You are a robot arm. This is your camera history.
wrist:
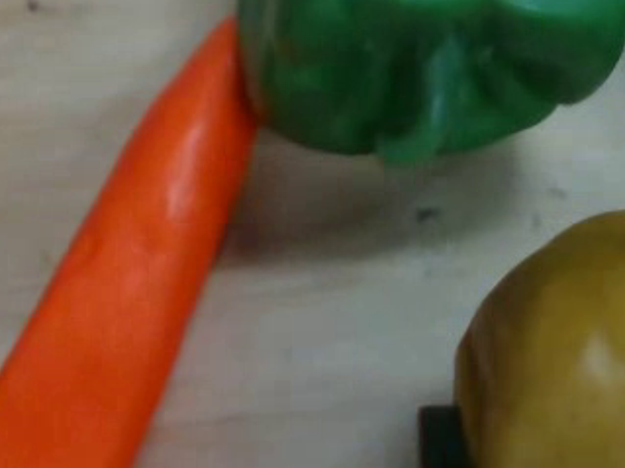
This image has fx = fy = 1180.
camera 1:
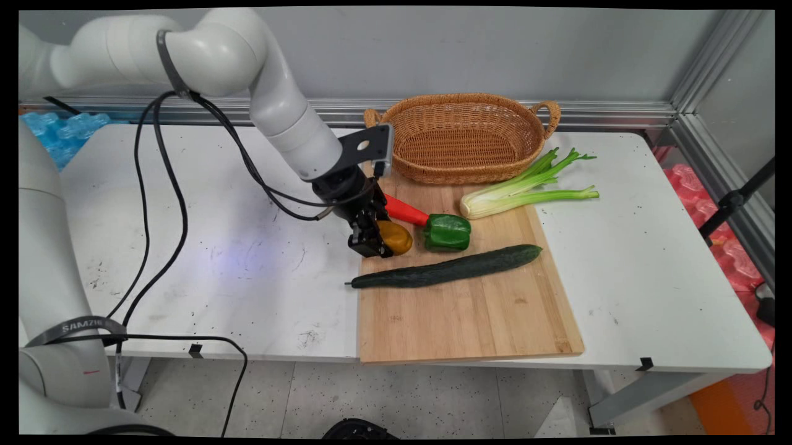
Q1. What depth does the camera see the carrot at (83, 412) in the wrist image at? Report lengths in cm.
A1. 22.2

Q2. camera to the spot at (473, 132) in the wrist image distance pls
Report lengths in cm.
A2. 21.7

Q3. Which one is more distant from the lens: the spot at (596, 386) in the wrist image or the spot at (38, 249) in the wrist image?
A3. spot at (38, 249) in the wrist image

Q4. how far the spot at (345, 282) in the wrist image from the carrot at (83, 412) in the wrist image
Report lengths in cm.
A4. 5.9

